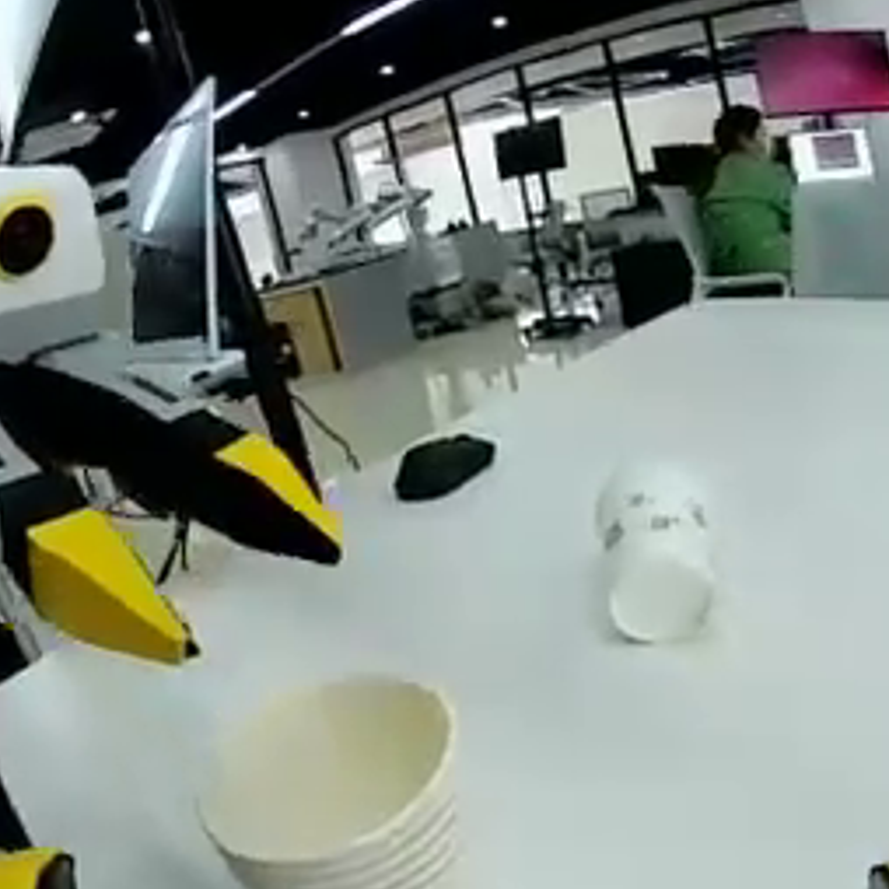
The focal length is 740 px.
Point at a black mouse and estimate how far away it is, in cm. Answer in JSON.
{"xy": [435, 470], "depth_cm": 63.8}
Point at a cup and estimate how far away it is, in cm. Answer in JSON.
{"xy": [327, 806], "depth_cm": 20.2}
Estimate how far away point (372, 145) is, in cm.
533.3
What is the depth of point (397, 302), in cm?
506.0
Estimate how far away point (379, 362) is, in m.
4.948
